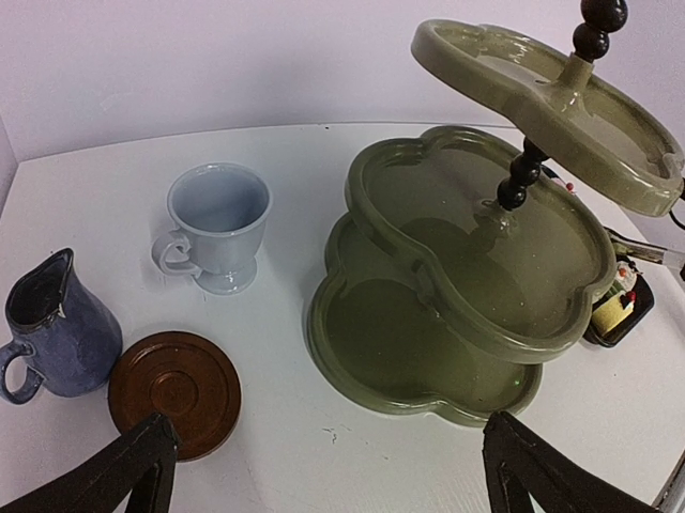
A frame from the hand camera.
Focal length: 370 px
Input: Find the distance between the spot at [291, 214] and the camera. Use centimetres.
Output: 41.9
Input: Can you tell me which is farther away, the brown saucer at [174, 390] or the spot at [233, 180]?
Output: spot at [233, 180]
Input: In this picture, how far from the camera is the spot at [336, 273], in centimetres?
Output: 35.8
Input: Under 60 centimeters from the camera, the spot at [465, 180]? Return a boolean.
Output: true
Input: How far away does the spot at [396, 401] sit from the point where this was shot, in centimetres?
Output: 28.3
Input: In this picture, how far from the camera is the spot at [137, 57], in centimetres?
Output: 38.3
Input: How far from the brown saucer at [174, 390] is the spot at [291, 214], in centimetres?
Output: 23.7
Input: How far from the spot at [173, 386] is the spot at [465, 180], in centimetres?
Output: 29.9
